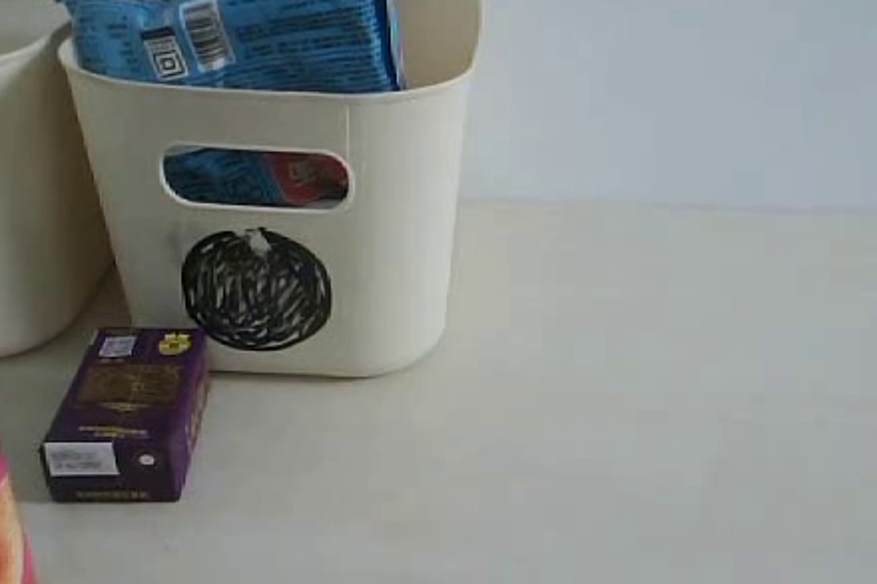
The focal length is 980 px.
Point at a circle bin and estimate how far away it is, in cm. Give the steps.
Location: (373, 252)
Edge pixels: (110, 230), (458, 163)
Span in the image = √((458 − 110)² + (230 − 163)²) = 354 px
Physical span ≈ 15.6 cm
Depth = focal length × physical span / span in the image = 980 × 15.6 / 354 = 43.2 cm
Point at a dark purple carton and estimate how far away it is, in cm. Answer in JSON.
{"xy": [122, 437], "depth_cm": 38.4}
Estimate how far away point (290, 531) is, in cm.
38.7
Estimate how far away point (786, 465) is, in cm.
43.2
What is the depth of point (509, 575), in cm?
37.1
